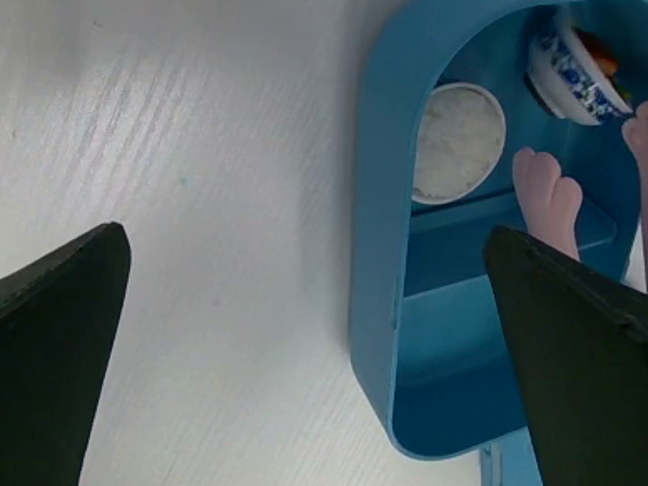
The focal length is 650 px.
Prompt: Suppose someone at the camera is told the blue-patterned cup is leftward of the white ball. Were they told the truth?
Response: no

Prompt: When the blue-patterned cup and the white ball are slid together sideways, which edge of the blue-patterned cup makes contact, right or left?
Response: left

